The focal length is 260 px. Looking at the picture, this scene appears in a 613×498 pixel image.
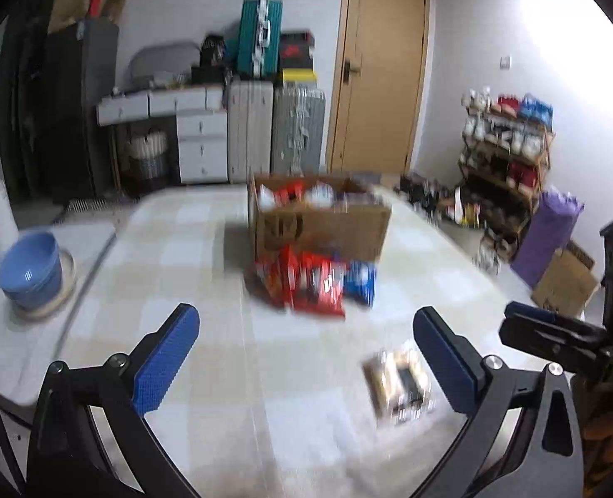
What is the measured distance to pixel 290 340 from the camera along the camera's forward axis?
30.9 centimetres

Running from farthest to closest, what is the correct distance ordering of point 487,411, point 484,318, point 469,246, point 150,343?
point 469,246 > point 484,318 > point 150,343 > point 487,411

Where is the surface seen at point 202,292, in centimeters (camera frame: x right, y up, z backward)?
(-16.0, -6.8, -36.5)

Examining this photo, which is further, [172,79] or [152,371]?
[172,79]

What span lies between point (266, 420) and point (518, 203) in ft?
7.791

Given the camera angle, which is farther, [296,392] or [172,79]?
[172,79]

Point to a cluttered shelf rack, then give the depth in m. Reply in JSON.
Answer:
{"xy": [505, 154], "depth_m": 1.547}

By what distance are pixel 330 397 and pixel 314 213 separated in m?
0.267

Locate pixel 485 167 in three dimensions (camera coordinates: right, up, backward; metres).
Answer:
(1.634, 0.713, -1.811)

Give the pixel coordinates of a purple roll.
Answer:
[547,233]

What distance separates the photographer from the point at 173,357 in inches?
3.13

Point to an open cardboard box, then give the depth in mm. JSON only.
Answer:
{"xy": [326, 229], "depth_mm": 417}

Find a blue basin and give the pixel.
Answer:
(31, 271)

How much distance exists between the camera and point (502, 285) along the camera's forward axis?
1389 mm

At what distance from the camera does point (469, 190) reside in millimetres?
2061

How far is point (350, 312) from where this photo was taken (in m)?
0.357

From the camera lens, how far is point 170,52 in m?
1.437

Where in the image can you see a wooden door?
(380, 75)

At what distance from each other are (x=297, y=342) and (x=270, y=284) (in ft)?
0.350

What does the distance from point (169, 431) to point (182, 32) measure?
2507 millimetres

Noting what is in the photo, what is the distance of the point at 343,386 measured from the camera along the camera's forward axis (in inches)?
10.05

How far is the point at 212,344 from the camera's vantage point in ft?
0.949
